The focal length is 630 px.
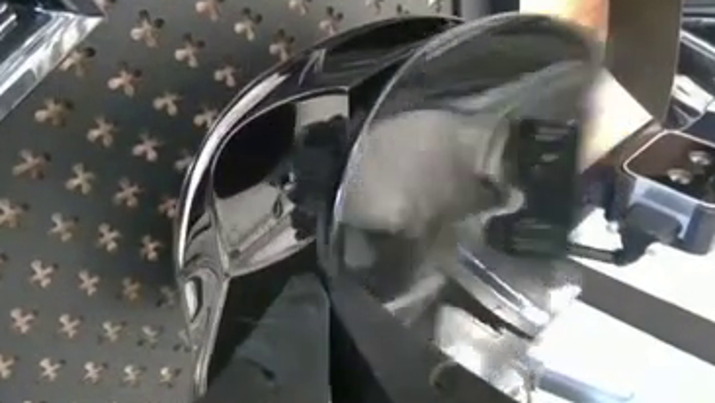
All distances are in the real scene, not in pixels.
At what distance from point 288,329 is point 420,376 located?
20 mm

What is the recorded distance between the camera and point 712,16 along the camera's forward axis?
0.28 metres

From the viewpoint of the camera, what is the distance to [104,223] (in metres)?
0.14

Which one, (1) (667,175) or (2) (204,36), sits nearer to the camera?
(2) (204,36)

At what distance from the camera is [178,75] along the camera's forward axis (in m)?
0.14

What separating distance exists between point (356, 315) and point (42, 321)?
0.273ft

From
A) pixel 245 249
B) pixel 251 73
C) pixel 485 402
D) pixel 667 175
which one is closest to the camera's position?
pixel 485 402

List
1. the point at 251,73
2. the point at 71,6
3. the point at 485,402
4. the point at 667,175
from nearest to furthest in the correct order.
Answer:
the point at 485,402 < the point at 71,6 < the point at 251,73 < the point at 667,175

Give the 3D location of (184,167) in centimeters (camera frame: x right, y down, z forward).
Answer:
(-4.1, -0.8, 14.5)

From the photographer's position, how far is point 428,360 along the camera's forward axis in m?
0.08

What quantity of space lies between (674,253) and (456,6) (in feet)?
0.51

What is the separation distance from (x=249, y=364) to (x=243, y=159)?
62 millimetres

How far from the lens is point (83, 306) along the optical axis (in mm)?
140

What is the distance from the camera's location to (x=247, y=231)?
0.418ft

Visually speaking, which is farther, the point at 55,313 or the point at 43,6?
the point at 55,313

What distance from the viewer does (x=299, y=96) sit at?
0.12 meters

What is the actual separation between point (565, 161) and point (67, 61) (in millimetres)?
112

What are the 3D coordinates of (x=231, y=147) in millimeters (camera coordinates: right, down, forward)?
(-25, -11, 125)

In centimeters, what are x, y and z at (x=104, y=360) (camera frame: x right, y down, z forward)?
(-6.2, 3.9, 14.9)

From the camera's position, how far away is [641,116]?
30.6cm

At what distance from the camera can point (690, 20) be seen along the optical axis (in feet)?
0.94

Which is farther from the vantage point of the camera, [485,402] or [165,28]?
[165,28]

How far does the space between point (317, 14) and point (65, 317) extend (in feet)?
0.31
